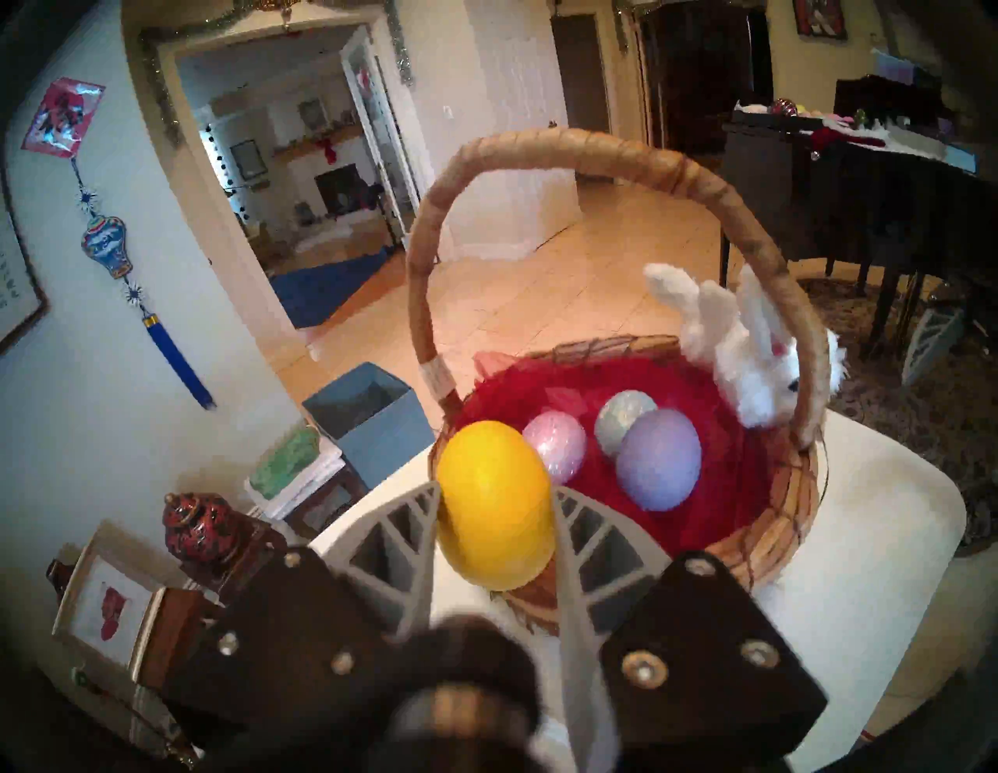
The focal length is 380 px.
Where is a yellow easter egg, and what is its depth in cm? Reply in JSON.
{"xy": [494, 505], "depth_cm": 11.6}
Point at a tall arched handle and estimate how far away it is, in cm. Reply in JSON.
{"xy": [594, 154], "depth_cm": 12.9}
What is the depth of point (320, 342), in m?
2.724
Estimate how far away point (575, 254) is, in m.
2.908
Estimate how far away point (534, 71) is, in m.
2.669
